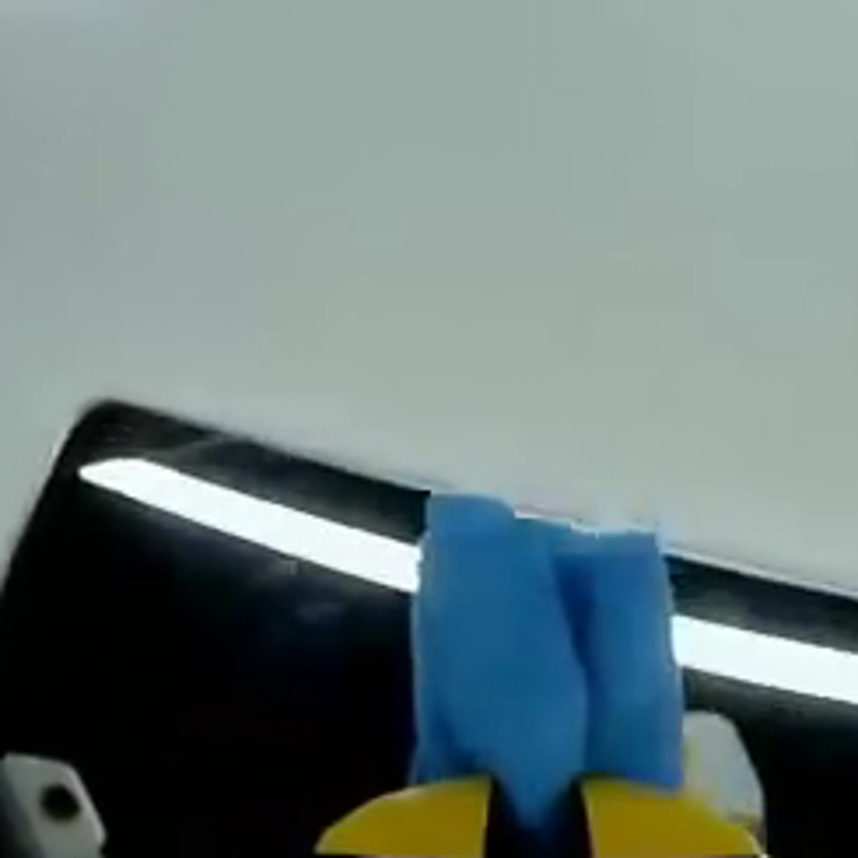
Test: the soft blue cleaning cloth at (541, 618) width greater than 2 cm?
Yes
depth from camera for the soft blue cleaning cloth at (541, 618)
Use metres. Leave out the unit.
0.110
